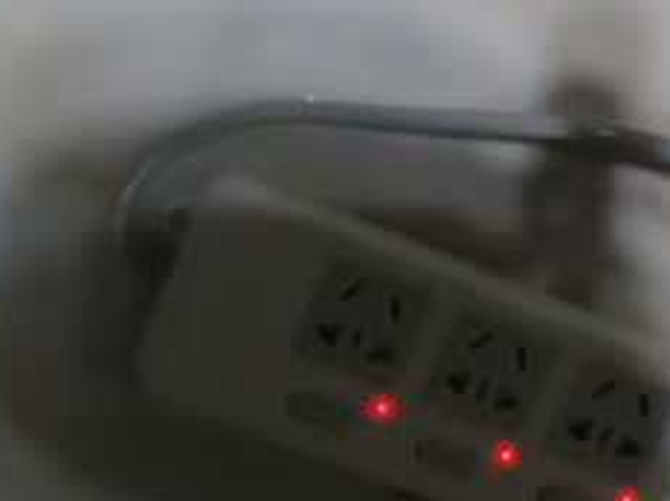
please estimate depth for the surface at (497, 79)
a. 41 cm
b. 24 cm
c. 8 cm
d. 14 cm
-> a. 41 cm
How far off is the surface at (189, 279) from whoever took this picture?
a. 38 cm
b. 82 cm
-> a. 38 cm
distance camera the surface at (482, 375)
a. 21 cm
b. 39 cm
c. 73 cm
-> b. 39 cm
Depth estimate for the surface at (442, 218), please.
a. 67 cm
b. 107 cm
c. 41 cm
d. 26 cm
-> c. 41 cm
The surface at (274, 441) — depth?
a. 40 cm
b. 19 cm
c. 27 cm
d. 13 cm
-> a. 40 cm
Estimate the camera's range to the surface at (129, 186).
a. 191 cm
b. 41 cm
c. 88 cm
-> b. 41 cm
